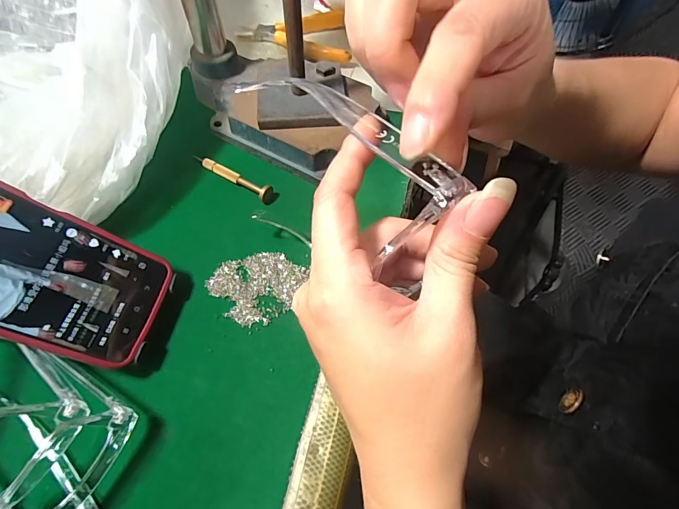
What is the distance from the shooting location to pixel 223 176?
34.3 cm

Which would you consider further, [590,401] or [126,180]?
[126,180]

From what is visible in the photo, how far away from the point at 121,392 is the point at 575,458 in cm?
27.0

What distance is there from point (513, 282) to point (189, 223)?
105.6cm

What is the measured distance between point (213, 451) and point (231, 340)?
0.07m

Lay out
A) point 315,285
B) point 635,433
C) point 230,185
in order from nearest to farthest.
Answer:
point 315,285 < point 635,433 < point 230,185

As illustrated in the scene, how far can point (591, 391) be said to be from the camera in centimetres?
18.2

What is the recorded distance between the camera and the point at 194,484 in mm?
228

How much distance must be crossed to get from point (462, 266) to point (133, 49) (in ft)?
1.00

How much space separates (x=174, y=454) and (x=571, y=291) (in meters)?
0.80

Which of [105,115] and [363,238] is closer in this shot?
[363,238]

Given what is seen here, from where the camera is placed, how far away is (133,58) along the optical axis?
0.960 ft

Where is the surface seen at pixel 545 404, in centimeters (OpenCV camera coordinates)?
(11.2, 8.2, 20.6)

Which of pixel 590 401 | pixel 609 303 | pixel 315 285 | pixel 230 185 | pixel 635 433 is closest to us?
pixel 315 285

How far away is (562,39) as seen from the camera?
67.1 centimetres

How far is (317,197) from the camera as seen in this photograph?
146 mm

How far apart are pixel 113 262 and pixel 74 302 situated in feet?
0.11

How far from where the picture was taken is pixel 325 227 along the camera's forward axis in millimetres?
142

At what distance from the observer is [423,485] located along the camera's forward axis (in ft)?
0.45

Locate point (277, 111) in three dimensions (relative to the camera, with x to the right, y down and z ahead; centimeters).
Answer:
(-5.5, -12.6, 33.2)

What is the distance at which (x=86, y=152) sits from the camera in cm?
28.4

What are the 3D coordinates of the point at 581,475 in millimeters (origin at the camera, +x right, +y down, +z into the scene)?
(109, 99, 169)

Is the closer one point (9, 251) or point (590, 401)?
point (590, 401)
